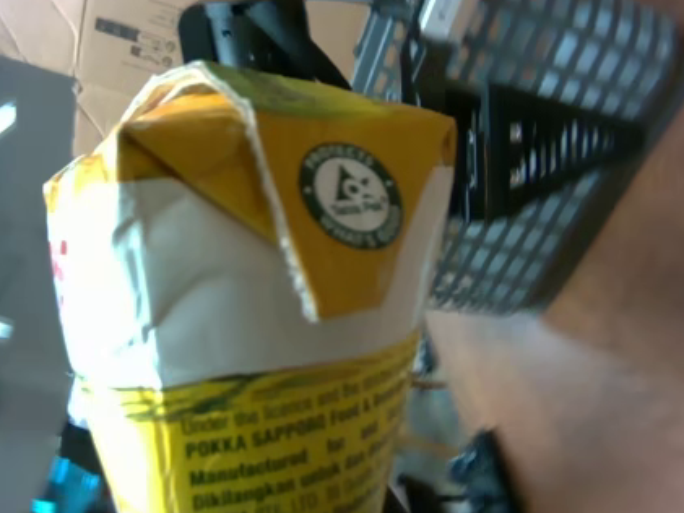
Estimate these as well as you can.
I want to know how far pixel (520, 112) is from the camera. Measure in centimetres. No need to be exact.
26 cm
I want to know how far pixel (551, 255) is from the camera. Measure in centimetres. No need to be exact.
62 cm
I want to know how far pixel (590, 473) is from the camera. Measure in centimetres. No need to be exact.
51 cm
I want to know how far pixel (496, 250) is from the camera. Measure in centimetres. No need to be exact.
61 cm
I want to know how far pixel (17, 434) is from the camera. Measure in centimetres. No need to be exact.
297 cm
I want to know how far pixel (30, 275) is from the camera. Measure in centimetres. No need to be exact.
272 cm
